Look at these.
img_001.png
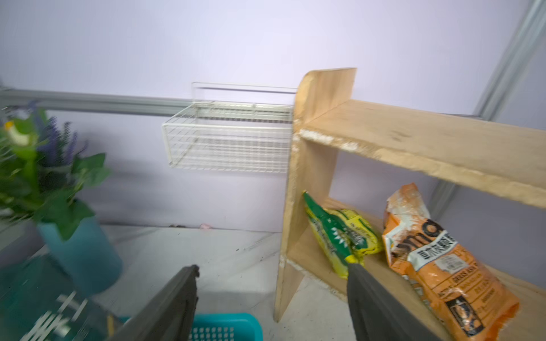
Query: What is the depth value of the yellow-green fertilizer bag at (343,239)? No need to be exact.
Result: 24 cm
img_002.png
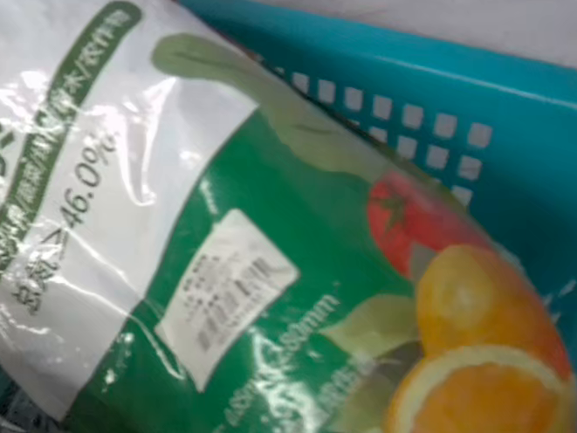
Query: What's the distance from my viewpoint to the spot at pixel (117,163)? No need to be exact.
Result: 15 cm
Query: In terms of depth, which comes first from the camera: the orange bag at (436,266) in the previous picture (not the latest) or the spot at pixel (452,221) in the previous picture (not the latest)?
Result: the orange bag at (436,266) in the previous picture (not the latest)
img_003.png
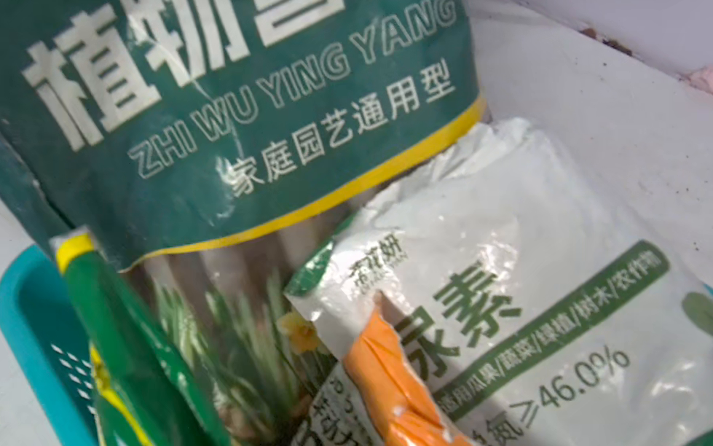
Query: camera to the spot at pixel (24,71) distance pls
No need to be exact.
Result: 14 cm
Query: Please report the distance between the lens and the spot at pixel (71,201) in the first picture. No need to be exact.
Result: 33 cm
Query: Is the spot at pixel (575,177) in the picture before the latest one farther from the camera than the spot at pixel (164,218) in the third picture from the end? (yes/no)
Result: no
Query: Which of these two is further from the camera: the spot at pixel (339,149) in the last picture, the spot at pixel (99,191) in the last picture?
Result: the spot at pixel (339,149) in the last picture
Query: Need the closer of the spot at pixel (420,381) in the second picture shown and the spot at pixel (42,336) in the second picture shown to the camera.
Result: the spot at pixel (420,381) in the second picture shown
